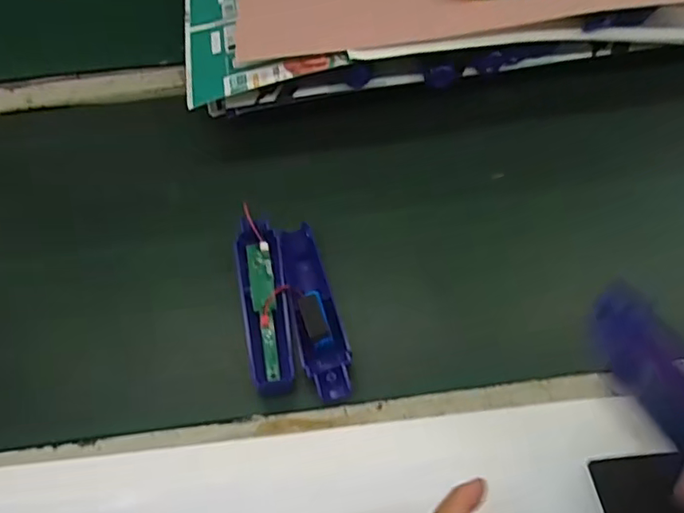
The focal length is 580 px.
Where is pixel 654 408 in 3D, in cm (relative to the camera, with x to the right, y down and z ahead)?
(18.1, 8.8, 33.5)

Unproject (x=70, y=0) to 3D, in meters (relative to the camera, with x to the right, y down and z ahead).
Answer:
(-0.462, -0.437, 0.981)

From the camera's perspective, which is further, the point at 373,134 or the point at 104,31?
the point at 104,31

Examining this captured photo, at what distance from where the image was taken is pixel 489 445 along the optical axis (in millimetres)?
410

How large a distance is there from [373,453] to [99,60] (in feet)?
2.97

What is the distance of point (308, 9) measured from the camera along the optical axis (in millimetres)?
593

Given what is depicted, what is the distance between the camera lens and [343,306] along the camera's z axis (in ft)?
1.81

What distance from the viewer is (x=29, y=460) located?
422 mm

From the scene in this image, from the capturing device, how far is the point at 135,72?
704 millimetres

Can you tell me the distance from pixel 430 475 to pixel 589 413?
120 mm

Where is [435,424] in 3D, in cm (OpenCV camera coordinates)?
(6.9, 12.3, 42.2)

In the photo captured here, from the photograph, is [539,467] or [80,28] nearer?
[539,467]

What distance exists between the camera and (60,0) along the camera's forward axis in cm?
97.4

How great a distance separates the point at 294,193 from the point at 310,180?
0.02 m

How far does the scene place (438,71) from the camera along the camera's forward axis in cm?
58.2

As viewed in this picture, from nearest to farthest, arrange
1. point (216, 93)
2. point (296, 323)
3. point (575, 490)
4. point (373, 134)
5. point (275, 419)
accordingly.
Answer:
1. point (575, 490)
2. point (275, 419)
3. point (296, 323)
4. point (216, 93)
5. point (373, 134)

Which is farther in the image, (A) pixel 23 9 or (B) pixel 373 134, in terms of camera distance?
(A) pixel 23 9

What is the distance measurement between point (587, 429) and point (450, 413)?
9.4cm

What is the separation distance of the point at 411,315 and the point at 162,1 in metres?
0.80

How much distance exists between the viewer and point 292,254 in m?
0.51

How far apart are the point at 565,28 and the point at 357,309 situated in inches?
14.00

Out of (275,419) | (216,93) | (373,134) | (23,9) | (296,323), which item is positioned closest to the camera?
(275,419)

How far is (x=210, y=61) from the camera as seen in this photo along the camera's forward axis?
61.1 centimetres
